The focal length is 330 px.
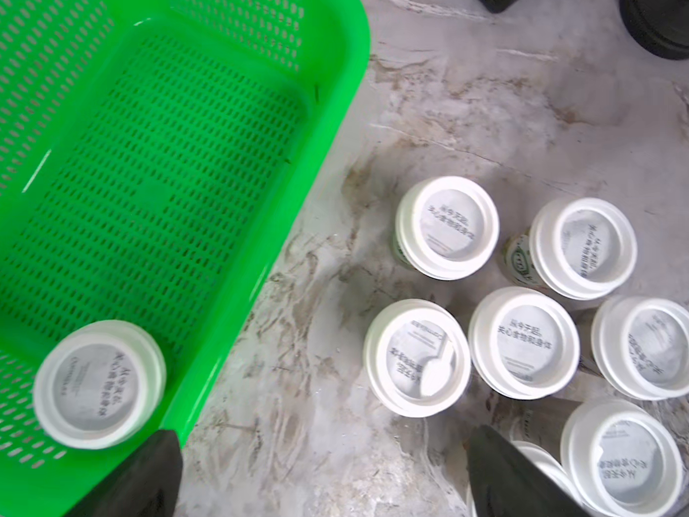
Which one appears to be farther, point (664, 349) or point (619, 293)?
point (619, 293)

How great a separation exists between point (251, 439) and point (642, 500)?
0.276 metres

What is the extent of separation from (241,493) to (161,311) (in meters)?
0.153

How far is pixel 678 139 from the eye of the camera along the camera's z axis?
368 millimetres

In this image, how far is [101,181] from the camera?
0.279m

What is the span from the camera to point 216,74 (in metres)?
0.307

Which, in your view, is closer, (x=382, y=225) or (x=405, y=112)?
(x=382, y=225)

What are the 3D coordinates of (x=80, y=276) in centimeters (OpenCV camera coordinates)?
(-22.4, 1.4, 26.6)

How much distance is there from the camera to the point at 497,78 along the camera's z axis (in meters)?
0.353

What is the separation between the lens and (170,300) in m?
0.273

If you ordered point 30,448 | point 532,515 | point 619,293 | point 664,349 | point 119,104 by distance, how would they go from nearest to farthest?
point 532,515 < point 30,448 < point 664,349 < point 119,104 < point 619,293

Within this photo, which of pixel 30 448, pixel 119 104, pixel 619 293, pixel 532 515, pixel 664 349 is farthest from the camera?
pixel 619 293

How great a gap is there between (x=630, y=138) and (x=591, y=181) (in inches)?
2.64

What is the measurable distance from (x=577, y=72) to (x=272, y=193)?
34.2 cm

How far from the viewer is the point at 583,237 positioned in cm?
25.9

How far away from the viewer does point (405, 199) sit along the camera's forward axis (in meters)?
0.245

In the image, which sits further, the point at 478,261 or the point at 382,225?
the point at 382,225

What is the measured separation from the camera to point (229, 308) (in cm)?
19.5

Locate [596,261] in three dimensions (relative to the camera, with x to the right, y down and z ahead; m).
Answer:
(0.186, 0.002, 0.260)

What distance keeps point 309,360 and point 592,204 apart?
0.244 meters

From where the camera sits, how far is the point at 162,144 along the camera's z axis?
291 millimetres

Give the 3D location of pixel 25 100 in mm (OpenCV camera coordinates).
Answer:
(-255, -118, 247)

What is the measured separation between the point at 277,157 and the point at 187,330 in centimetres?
16.2
